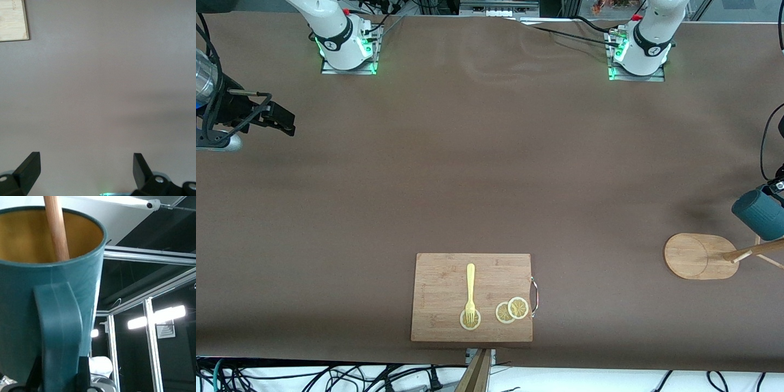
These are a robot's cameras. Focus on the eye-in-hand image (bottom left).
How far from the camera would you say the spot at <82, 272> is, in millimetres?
Approx. 127 mm
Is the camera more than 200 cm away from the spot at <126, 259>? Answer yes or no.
No
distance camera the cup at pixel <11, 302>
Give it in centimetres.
Approx. 12.6 cm
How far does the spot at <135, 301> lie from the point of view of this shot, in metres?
Approx. 1.800 m
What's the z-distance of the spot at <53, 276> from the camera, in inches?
Approx. 4.7 in
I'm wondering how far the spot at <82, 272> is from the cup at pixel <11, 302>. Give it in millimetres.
Approx. 37 mm
